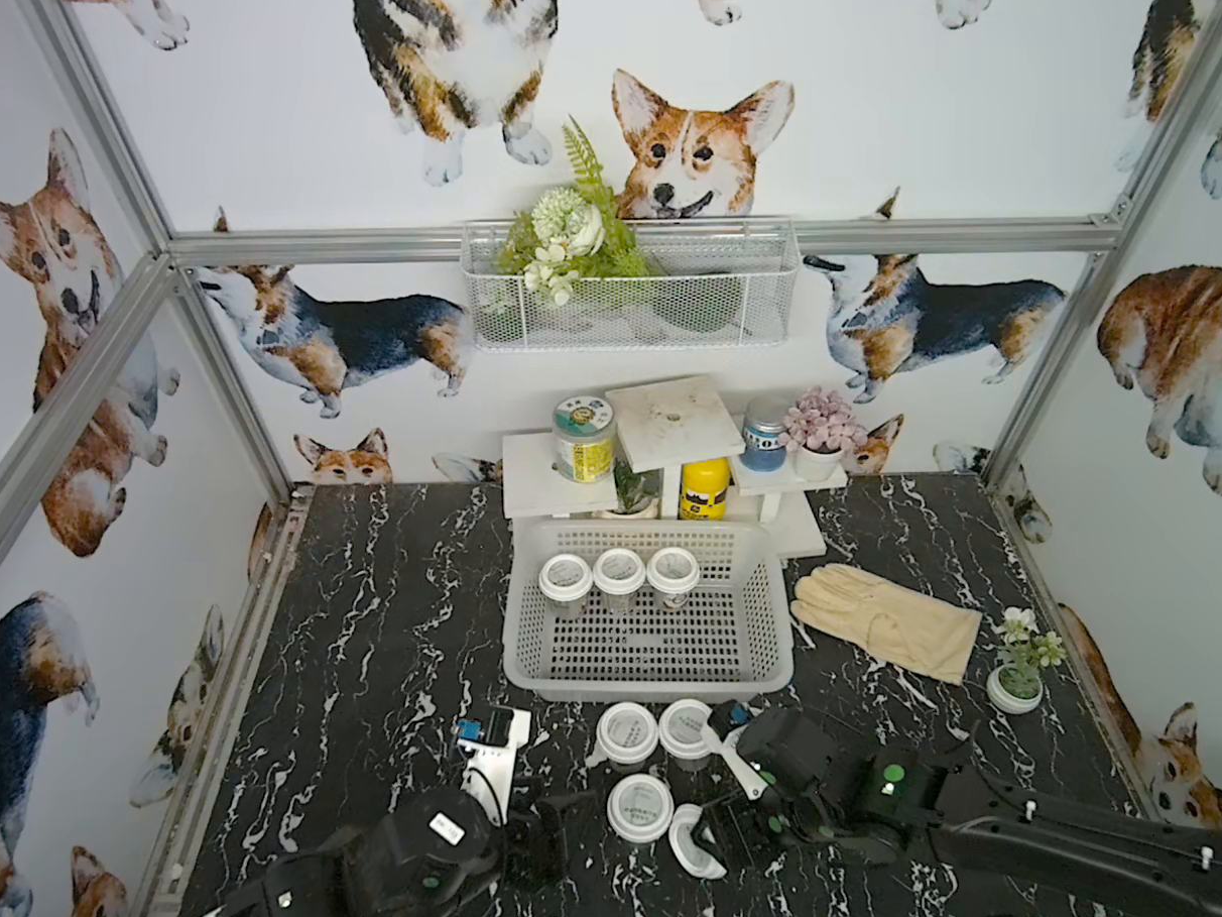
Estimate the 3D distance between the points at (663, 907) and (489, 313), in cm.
70.3
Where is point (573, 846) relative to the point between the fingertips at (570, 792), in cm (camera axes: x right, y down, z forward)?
0.6, 2.4, -6.5
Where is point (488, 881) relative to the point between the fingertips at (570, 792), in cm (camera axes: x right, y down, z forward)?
-5.7, 3.2, -11.2
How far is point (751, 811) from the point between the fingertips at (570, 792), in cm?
17.3
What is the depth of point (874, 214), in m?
0.951
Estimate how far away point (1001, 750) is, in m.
0.941
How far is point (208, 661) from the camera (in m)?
1.053
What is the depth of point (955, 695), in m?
0.989
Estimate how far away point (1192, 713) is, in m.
0.885
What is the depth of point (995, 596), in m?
1.097
